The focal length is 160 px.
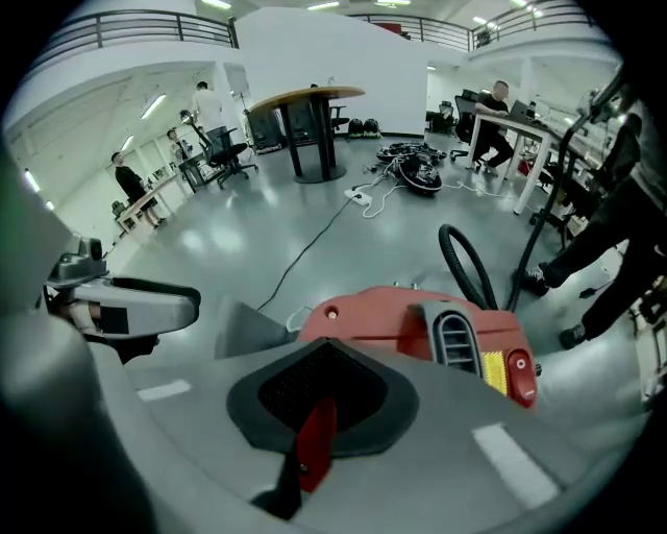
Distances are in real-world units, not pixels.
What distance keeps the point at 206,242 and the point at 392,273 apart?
4.038ft

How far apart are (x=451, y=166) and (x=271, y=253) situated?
211.9cm

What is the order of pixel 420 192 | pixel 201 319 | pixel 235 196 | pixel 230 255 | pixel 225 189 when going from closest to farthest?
pixel 201 319 → pixel 230 255 → pixel 420 192 → pixel 235 196 → pixel 225 189

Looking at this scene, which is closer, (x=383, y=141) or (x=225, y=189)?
(x=225, y=189)

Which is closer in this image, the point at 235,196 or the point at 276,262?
the point at 276,262

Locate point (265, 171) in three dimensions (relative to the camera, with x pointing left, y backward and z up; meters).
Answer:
(0.890, -1.860, 1.199)

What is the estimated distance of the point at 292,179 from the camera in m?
1.461

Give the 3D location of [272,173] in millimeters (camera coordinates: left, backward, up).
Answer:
(723, -1722, 1069)

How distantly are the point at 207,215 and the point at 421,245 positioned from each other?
178.5 cm

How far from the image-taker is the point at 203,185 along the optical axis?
2235 mm

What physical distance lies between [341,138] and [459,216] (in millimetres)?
3110

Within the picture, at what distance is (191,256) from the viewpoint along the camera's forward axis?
90.3 cm

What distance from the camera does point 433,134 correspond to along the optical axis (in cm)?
309.2

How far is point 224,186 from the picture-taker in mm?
1809

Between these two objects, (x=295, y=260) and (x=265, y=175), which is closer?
(x=295, y=260)

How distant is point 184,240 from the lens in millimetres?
1067

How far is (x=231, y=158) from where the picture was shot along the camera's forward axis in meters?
1.607

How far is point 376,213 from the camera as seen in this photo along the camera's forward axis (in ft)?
2.984

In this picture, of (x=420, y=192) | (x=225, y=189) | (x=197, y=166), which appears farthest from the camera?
(x=197, y=166)

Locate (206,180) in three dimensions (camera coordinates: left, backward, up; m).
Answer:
(2.277, -2.248, 1.461)

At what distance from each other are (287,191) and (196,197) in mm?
1743

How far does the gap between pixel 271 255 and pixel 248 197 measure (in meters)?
0.933

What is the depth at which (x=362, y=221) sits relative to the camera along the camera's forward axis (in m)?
0.873
